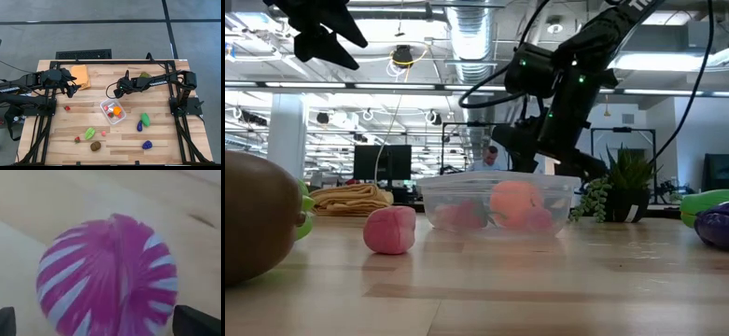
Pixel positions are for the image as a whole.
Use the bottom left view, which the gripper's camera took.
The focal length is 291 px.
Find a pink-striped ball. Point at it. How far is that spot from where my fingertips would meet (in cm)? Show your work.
Where the fingertips would meet: at (96, 316), depth ≈ 10.9 cm
Pink-striped ball: at (107, 283), depth ≈ 10.0 cm
Forward = object depth - fingertip depth = 10.0 - 10.9 = -0.9 cm
Right of the fingertips ≈ 0.3 cm
Down from the fingertips ≈ -1.3 cm
Distance = sqrt(forward^2 + right^2 + down^2) = sqrt((-0.9)^2 + 0.3^2 + (-1.3)^2) = 1.6 cm
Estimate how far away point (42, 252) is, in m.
0.147
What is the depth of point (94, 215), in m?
0.144
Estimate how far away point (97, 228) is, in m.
0.110
